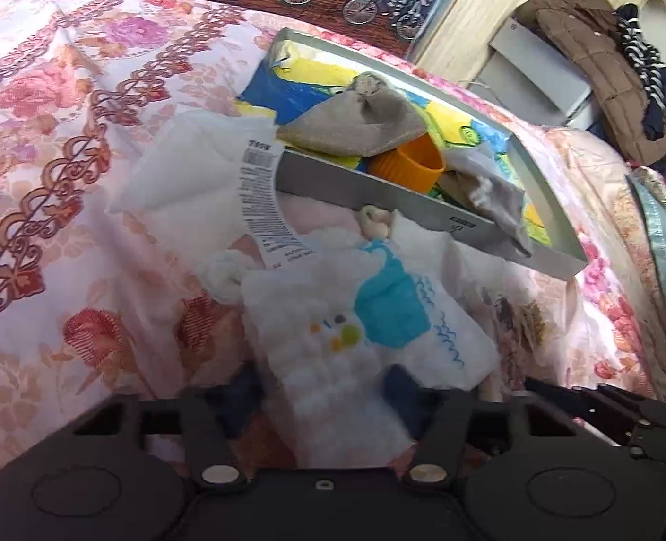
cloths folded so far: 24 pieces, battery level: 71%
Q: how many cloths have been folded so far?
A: 24 pieces have been folded so far.
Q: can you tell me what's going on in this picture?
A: a gripper is over a white cloth with a blue cartoon print, with more cloths and an open box lying on a flowery fabric.
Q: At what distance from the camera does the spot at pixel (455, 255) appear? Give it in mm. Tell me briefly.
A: Its depth is about 259 mm.
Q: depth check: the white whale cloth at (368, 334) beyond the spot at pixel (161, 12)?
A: no
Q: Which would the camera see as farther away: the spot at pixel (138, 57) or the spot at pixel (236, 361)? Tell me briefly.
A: The spot at pixel (138, 57), I'd say.
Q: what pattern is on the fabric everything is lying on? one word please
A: floral
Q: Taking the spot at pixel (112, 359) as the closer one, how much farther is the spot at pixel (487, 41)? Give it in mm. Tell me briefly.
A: By about 796 mm.
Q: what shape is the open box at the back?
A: it's a shallow rectangle.
